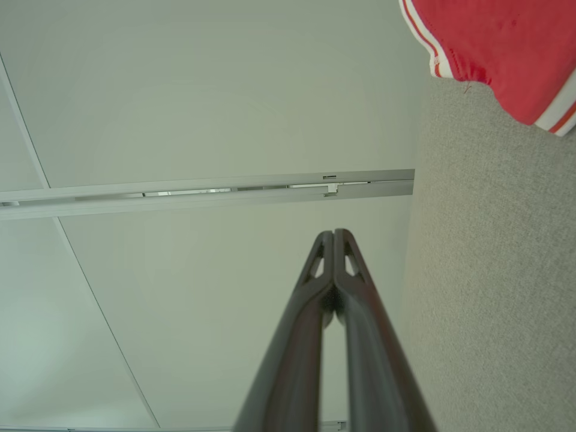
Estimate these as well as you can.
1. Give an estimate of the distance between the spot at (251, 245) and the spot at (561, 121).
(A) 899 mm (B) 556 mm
B
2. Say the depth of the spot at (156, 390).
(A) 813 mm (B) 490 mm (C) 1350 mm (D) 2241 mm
A
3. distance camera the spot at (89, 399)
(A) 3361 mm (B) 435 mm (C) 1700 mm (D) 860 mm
D
